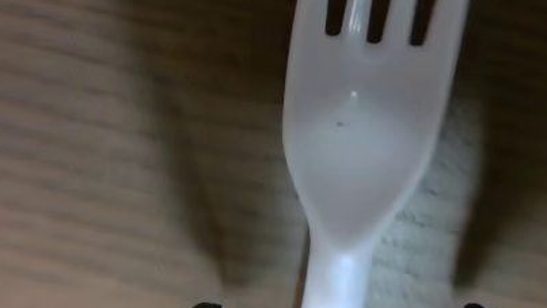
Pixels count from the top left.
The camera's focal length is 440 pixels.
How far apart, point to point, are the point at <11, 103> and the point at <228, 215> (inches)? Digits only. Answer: 1.7
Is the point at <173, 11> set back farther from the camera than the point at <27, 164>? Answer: no
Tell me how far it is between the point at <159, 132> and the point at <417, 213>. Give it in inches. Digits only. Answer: 2.0
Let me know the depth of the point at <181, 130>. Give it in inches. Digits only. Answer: 3.3
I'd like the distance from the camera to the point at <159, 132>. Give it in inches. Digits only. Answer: 3.3
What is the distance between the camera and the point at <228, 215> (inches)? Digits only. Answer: 3.6
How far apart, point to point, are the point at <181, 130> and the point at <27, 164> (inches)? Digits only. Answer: 1.3
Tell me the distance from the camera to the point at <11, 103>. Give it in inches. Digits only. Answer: 3.4
